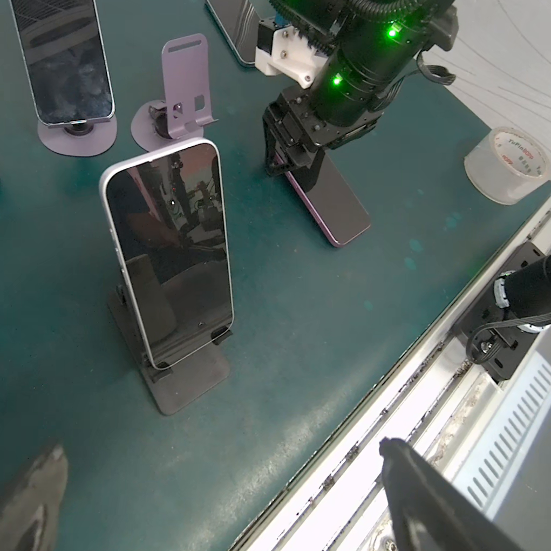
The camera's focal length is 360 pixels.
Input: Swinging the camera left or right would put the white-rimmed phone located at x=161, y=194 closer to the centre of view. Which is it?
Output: left
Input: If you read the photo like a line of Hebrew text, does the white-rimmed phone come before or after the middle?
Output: after
